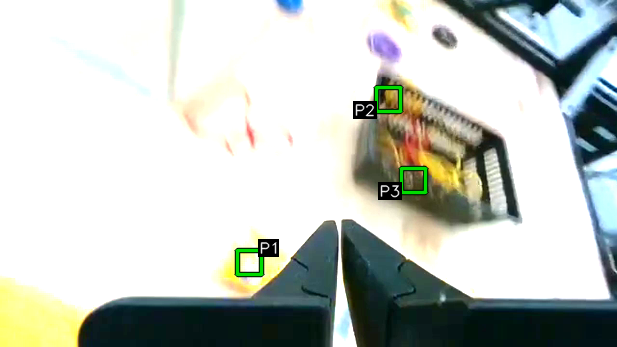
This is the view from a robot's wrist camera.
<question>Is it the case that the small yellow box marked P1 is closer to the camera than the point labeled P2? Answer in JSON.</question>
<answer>{"value": true}</answer>
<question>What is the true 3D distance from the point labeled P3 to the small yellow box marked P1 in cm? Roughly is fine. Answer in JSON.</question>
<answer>{"value_cm": 15}</answer>
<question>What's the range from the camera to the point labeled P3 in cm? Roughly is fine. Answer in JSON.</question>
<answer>{"value_cm": 26}</answer>
